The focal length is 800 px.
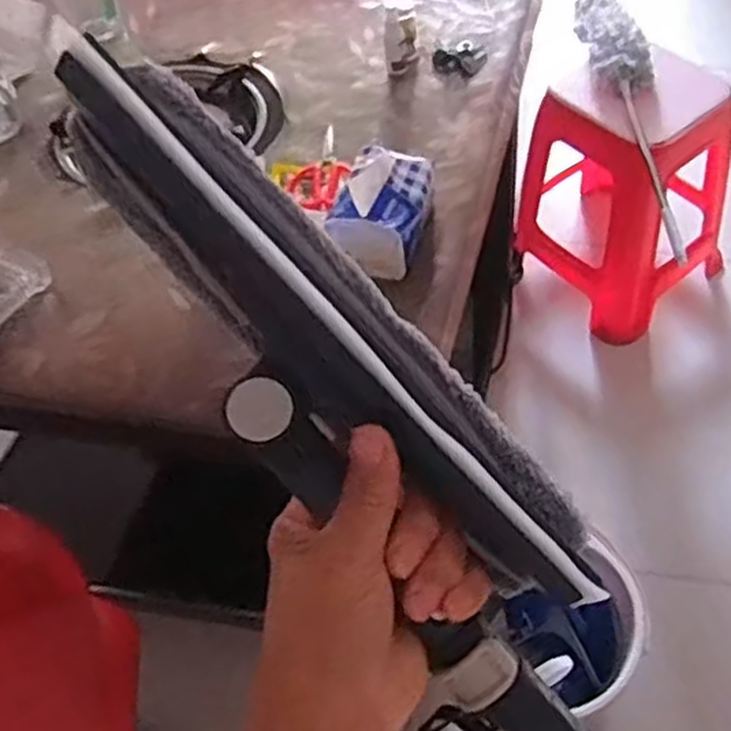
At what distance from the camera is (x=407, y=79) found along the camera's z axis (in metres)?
1.161

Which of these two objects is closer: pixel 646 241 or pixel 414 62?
pixel 414 62

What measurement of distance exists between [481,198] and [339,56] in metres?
0.391

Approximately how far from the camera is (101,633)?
3.433ft

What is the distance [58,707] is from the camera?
986 mm

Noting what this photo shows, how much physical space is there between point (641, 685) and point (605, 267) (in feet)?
2.653

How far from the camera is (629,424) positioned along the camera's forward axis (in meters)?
1.566

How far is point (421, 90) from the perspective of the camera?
3.755ft

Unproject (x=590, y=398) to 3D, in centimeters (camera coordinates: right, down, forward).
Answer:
(48.3, 6.6, 163.6)

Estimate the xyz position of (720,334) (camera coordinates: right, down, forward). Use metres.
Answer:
(0.776, -0.070, 1.632)

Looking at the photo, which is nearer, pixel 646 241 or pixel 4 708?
pixel 4 708

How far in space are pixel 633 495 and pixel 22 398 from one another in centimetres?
108.1

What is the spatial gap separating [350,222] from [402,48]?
40.2 cm

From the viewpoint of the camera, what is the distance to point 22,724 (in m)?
0.973

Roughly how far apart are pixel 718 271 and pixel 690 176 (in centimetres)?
26.1

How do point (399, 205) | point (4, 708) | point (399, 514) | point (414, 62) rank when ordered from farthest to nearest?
1. point (414, 62)
2. point (4, 708)
3. point (399, 205)
4. point (399, 514)

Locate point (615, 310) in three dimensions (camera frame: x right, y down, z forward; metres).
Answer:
(0.553, -0.122, 1.677)

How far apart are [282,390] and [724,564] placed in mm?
1332

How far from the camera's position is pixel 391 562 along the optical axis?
0.300 metres

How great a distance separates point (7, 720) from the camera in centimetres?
97.4

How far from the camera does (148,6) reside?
1.320m

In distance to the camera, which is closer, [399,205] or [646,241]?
[399,205]

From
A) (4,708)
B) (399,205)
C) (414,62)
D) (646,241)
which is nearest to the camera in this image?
(399,205)
